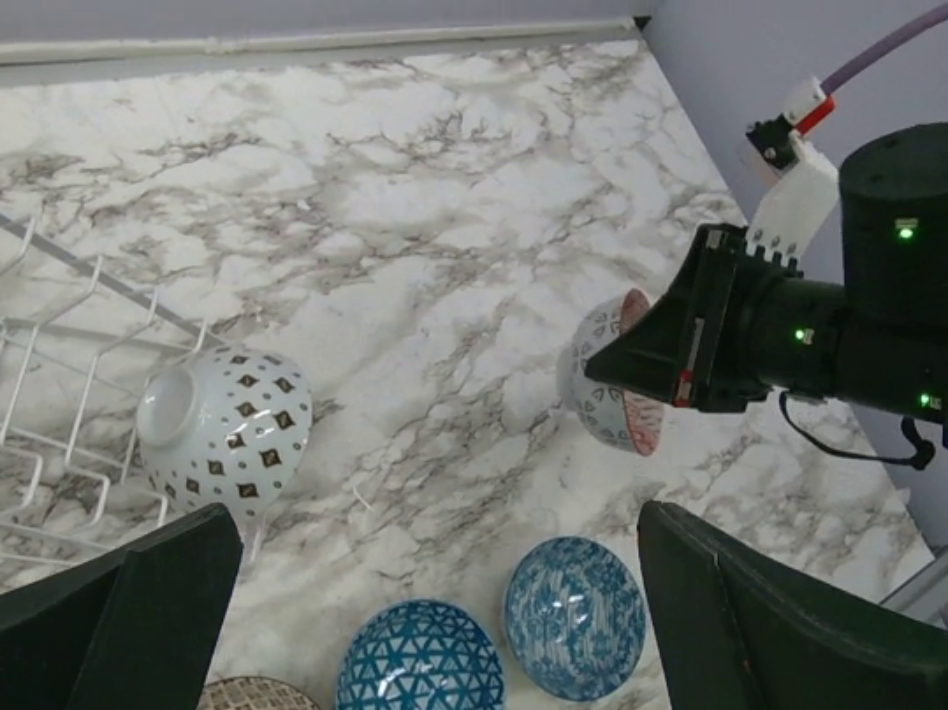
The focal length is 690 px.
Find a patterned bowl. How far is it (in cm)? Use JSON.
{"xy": [227, 431], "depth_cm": 37.4}
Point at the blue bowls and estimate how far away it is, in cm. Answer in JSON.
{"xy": [421, 691], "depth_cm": 42.8}
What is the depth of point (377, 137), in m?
0.646
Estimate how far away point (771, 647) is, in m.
0.081
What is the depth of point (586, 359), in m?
0.452
